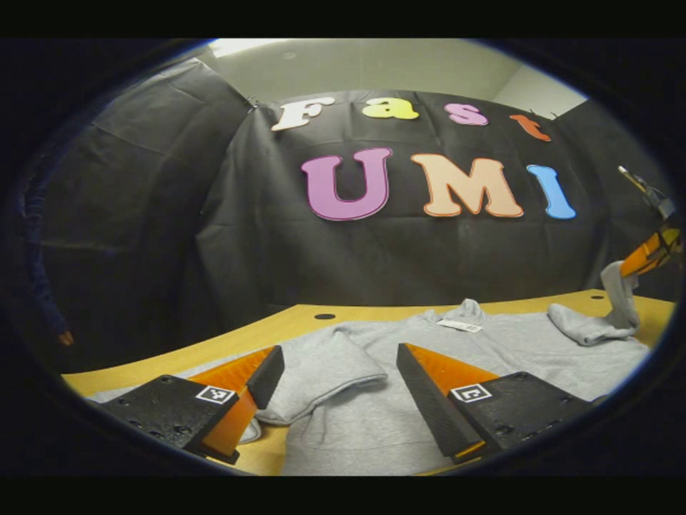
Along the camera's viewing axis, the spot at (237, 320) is 28 inches out.
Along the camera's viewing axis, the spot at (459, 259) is 24 inches out.
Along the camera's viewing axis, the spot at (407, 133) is 26 inches out.
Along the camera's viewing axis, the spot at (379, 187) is 26 inches out.
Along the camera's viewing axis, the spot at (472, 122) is 25 inches out.
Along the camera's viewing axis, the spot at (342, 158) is 27 inches out.
